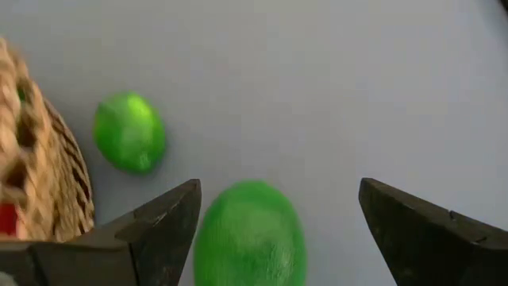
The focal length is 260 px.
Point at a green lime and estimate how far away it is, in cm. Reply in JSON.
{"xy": [129, 136], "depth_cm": 18.2}
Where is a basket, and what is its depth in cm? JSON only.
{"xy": [46, 205], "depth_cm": 14.4}
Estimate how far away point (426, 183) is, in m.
0.201
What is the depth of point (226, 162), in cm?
21.5
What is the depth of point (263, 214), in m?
0.149
